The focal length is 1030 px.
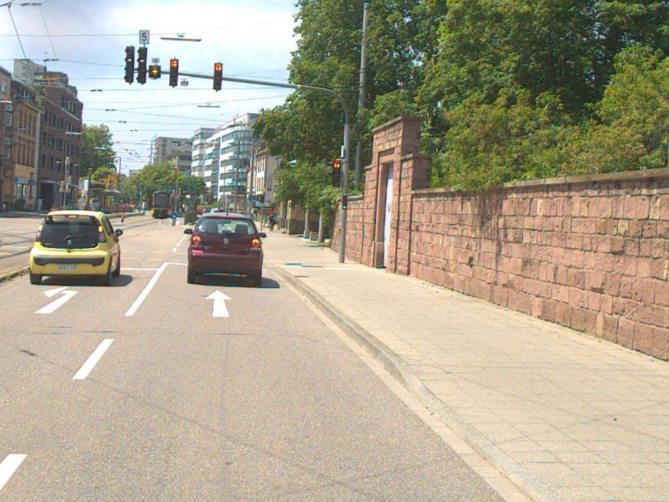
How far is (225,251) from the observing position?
21445 mm

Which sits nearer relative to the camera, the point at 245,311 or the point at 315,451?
the point at 315,451

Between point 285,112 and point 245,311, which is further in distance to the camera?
point 285,112

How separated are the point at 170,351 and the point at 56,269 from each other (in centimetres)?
955

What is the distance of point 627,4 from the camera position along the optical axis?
97.2 feet

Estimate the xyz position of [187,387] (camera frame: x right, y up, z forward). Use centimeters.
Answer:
(-128, -114, 895)

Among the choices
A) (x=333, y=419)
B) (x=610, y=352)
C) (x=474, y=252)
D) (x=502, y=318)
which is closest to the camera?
(x=333, y=419)

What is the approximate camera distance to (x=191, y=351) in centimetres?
1133

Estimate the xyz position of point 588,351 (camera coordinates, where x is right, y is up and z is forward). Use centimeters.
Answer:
(271, -102, 1137)

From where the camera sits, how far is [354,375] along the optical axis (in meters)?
9.96

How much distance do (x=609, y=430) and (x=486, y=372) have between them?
240cm

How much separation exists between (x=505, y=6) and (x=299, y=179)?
98.4 feet

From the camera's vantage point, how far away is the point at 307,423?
7.66m

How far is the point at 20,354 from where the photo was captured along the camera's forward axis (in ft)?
35.2

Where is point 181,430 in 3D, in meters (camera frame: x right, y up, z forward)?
(-1.10, -1.23, 7.39)

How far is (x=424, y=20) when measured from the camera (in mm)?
42133

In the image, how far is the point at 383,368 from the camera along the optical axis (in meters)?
10.5

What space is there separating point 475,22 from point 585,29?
14.5ft

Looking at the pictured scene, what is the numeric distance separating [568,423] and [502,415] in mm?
491

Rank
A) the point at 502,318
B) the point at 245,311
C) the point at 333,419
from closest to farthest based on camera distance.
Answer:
the point at 333,419 < the point at 502,318 < the point at 245,311

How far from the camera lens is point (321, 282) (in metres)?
21.4

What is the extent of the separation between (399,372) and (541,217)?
6079mm
